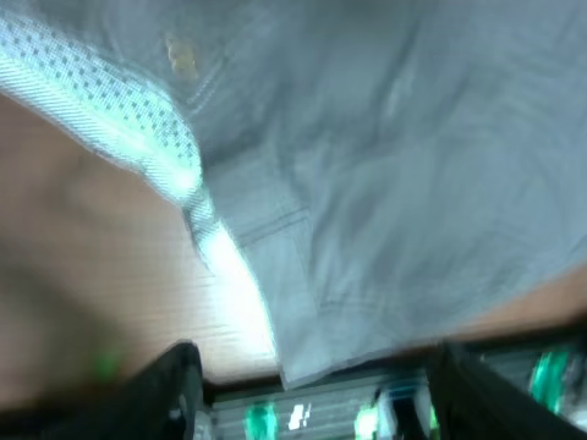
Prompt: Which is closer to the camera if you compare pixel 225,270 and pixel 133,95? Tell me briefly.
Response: Pixel 133,95, by the look of it.

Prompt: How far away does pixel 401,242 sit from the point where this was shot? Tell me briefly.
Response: Estimated at 28.1 centimetres.

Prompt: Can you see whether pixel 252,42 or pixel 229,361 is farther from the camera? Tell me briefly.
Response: That's pixel 229,361.

